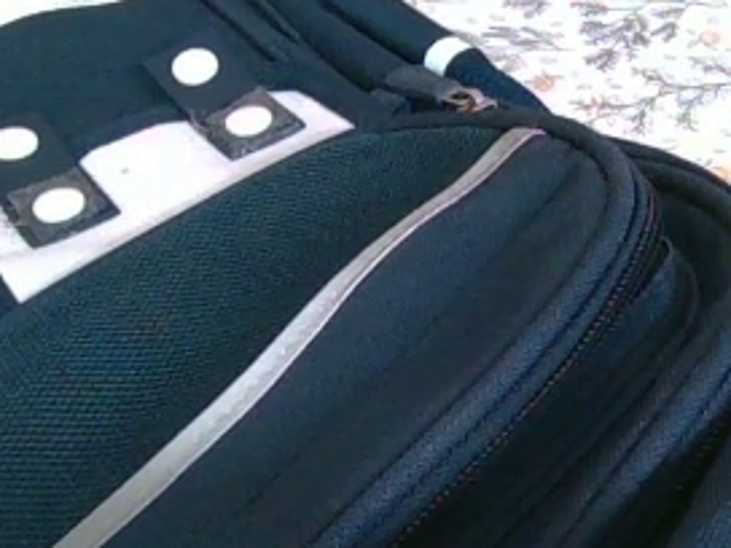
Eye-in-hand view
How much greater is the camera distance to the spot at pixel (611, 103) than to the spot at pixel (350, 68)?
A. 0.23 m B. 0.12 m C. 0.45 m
B. 0.12 m
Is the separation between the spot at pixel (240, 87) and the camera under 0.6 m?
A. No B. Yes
B. Yes
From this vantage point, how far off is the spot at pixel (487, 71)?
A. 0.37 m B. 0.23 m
A. 0.37 m
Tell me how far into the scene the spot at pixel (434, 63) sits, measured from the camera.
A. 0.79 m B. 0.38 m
B. 0.38 m
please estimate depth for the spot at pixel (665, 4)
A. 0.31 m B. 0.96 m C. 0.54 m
C. 0.54 m
